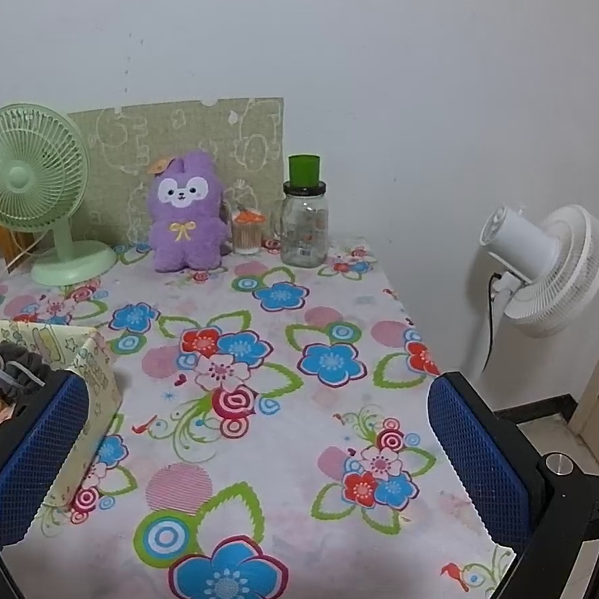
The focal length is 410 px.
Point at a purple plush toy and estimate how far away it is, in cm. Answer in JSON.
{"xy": [187, 235], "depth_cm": 69.5}
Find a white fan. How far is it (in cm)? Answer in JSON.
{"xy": [556, 261], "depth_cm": 64.5}
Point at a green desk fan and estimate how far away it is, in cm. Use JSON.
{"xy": [27, 161], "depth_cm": 54.8}
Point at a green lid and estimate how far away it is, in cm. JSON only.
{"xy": [302, 165], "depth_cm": 65.3}
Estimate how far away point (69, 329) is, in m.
0.377
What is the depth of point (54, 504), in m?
0.272
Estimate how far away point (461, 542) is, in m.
0.238
